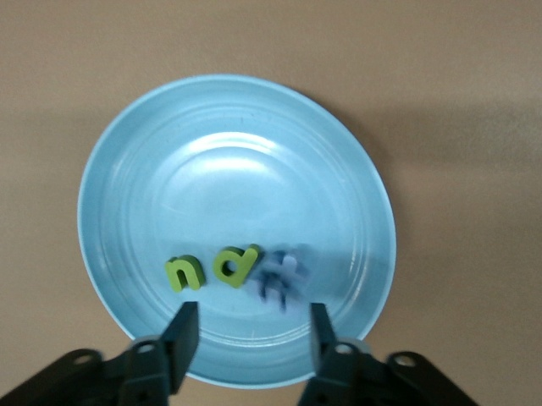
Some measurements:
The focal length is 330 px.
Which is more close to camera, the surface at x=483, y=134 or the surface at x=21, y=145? surface at x=483, y=134
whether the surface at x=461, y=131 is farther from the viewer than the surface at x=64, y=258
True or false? false
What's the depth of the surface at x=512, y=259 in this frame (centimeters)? 19.3
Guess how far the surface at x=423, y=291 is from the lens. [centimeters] 20.7
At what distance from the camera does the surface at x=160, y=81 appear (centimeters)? 20.8
